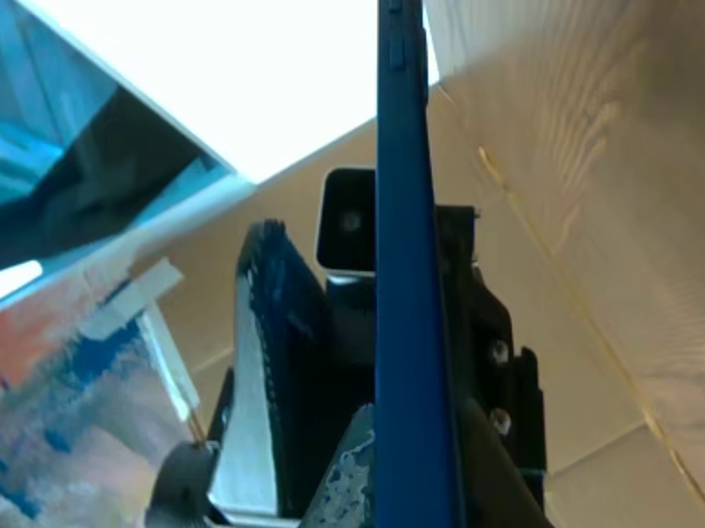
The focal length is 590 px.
1. Find the depth of the spot at (543,164).
a. 62.4 cm b. 294.7 cm c. 135.6 cm d. 640.7 cm
a. 62.4 cm
2. Which is closer: the spot at (485,126), the spot at (39,381)?
a. the spot at (39,381) b. the spot at (485,126)
b. the spot at (485,126)
3. What depth does the camera see the spot at (607,388) at?
a. 10.0 cm b. 20.1 cm c. 40.3 cm d. 80.9 cm
d. 80.9 cm
4. What is the Euclidean distance between the spot at (144,270) and the spot at (485,126)?
a. 58.5 cm b. 85.6 cm
a. 58.5 cm
5. What distance is the spot at (144,270) from the camera at?
a. 394.5 cm b. 98.6 cm c. 197.3 cm
b. 98.6 cm
6. Checking: how far is the spot at (540,361) from my camera right now?
a. 23.5 cm b. 158.0 cm c. 83.8 cm d. 44.4 cm
c. 83.8 cm
7. Depth to the spot at (478,20), please.
a. 7.2 cm b. 14.4 cm c. 56.8 cm d. 28.6 cm
c. 56.8 cm
